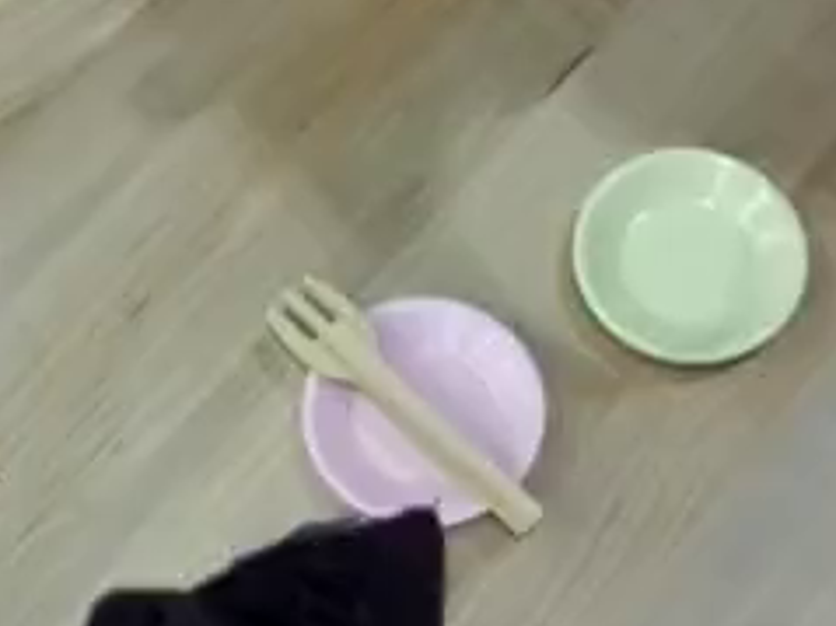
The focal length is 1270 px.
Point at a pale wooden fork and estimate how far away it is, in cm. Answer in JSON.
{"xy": [313, 319], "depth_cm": 42.1}
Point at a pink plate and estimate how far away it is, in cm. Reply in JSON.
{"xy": [452, 347], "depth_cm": 42.5}
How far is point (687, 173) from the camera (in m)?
0.443
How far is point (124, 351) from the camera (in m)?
0.430
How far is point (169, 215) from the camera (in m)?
0.445
